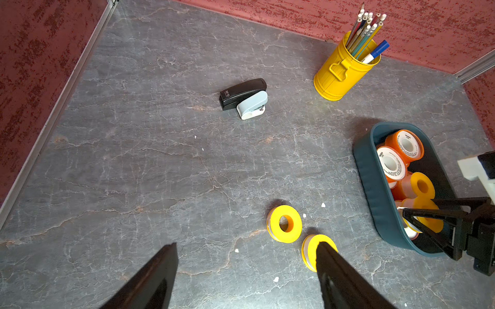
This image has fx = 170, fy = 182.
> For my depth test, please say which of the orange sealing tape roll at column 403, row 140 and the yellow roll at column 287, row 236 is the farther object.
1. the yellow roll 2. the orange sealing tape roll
2. the orange sealing tape roll
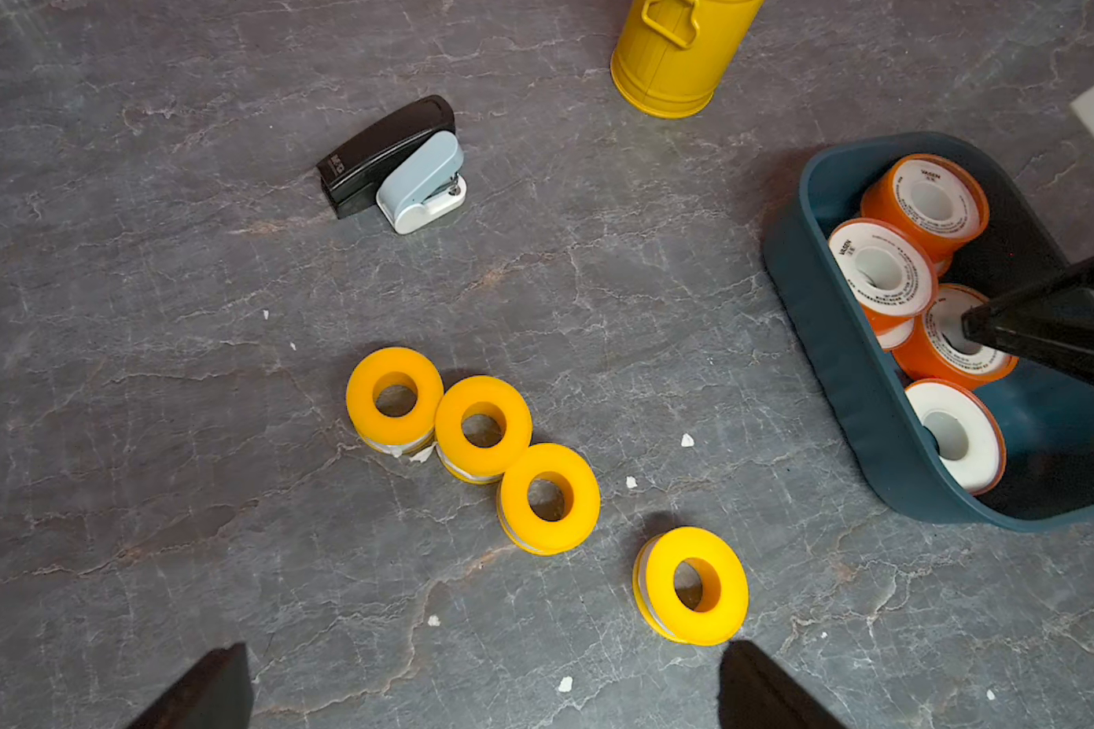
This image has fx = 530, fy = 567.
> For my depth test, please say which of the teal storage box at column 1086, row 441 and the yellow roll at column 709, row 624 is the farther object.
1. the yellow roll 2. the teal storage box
2. the teal storage box
